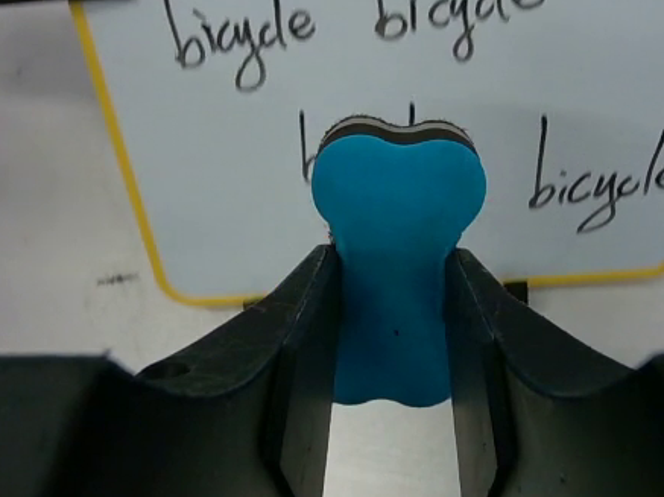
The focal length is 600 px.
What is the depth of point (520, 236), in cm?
31.3
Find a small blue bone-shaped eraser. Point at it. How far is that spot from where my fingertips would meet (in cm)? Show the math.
Where the fingertips would meet: pixel (381, 251), depth ≈ 14.9 cm
Small blue bone-shaped eraser: pixel (398, 192), depth ≈ 12.8 cm
Forward = object depth - fingertip depth = 12.8 - 14.9 = -2.1 cm
Right of the fingertips ≈ 0.4 cm
Down from the fingertips ≈ -1.5 cm
Straight-line distance = sqrt(forward^2 + right^2 + down^2) = sqrt((-2.1)^2 + 0.4^2 + (-1.5)^2) = 2.6 cm
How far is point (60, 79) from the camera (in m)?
0.42
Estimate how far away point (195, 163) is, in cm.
31.9
